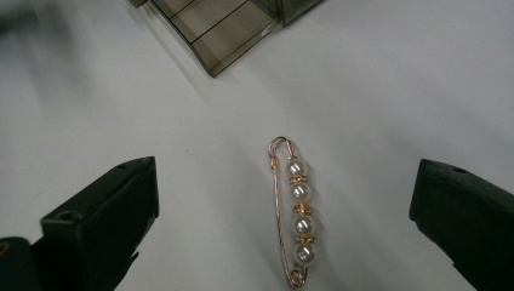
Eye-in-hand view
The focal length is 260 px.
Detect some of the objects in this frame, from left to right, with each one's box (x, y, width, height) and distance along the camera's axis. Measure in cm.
1. transparent grey plastic box: [130, 0, 192, 76], 19.9 cm
2. pearl safety pin brooch: [268, 137, 48, 150], 12.6 cm

